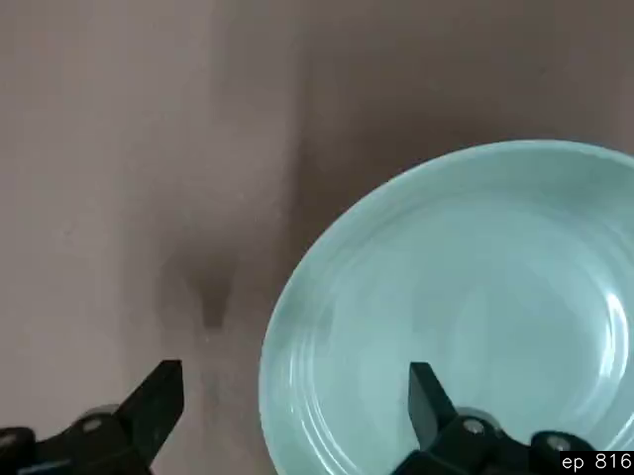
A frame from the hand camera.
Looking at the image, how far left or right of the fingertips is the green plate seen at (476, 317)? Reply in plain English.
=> The arm's lateral step to align the jaws with the green plate seen at (476, 317) is 7.8 cm right.
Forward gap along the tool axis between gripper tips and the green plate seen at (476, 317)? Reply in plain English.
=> Ignoring sideways offset, the green plate seen at (476, 317) is ahead of the fingertips along the tool axis by 1.6 cm.
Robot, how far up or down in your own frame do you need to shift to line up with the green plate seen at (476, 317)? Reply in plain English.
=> The up/down offset of the green plate seen at (476, 317) from the tool axis, in the gripper frame, is 1.6 cm up.
